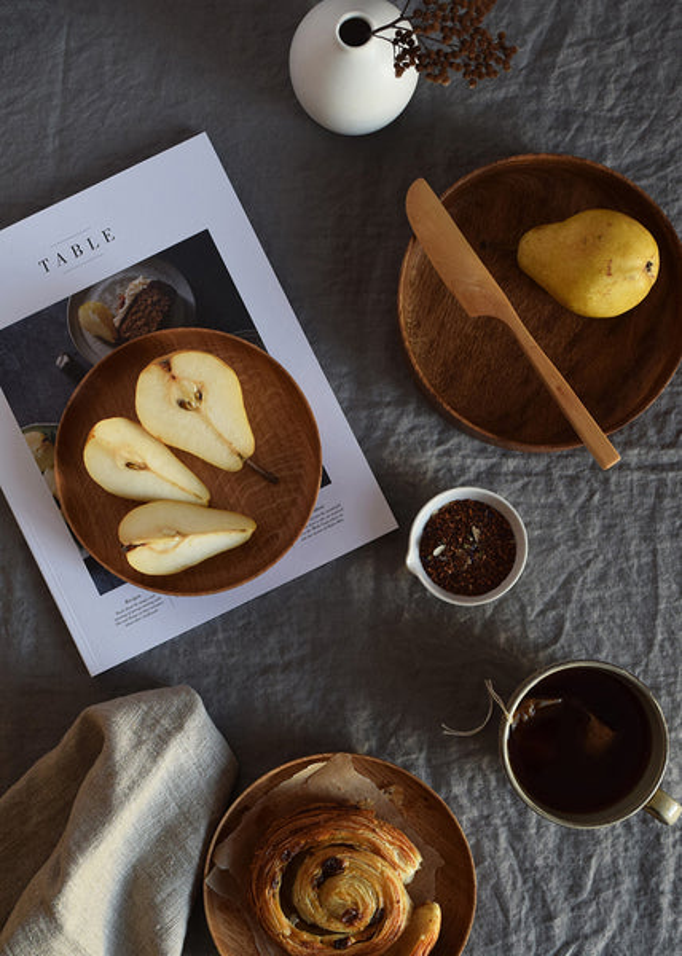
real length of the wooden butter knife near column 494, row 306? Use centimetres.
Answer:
21.0 centimetres
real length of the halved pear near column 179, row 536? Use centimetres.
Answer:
8.3 centimetres
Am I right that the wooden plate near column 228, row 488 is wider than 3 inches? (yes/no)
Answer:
yes
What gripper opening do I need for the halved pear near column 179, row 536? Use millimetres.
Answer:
42 millimetres
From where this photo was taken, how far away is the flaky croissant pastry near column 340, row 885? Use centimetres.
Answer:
75.9 centimetres
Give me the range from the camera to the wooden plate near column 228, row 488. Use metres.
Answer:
0.824 metres
